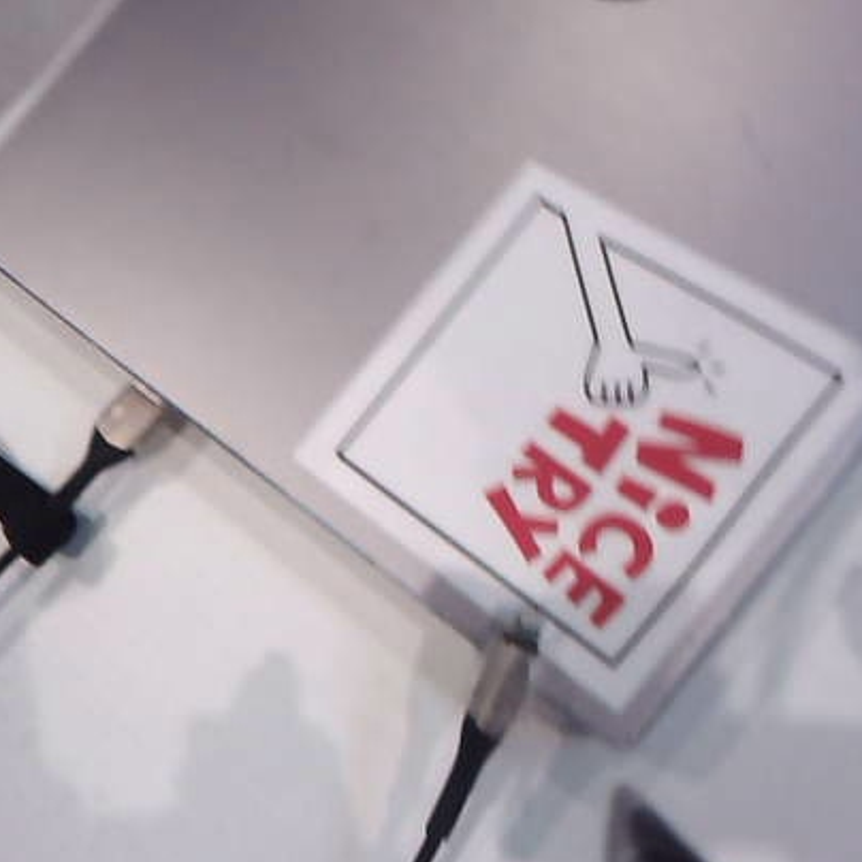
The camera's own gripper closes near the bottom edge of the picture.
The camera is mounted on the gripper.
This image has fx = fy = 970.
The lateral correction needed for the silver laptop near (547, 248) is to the right.
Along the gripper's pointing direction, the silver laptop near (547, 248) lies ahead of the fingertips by 6.1 in.
